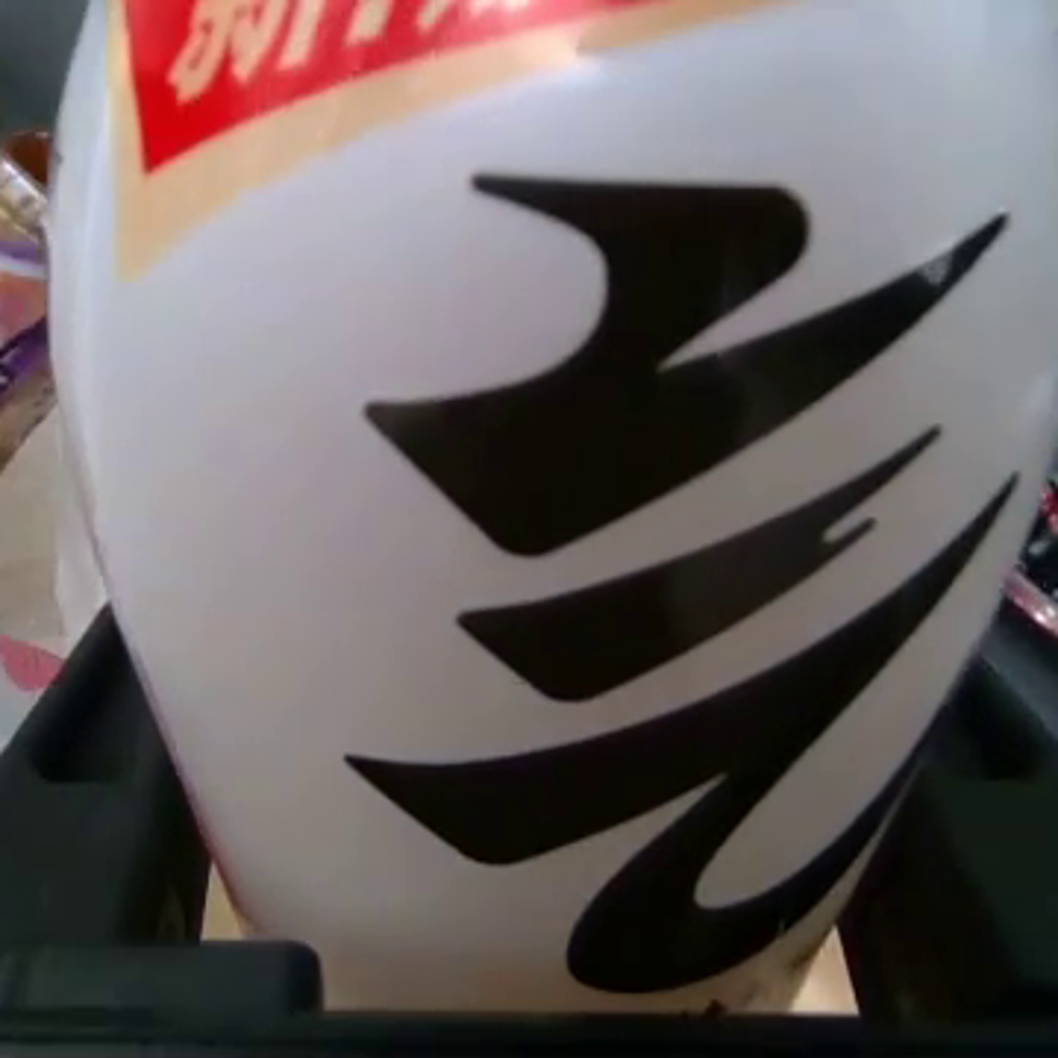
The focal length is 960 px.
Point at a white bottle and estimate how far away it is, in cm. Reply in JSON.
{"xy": [568, 295], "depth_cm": 5.0}
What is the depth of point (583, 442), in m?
0.05
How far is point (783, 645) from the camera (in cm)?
6.1
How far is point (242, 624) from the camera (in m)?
0.06
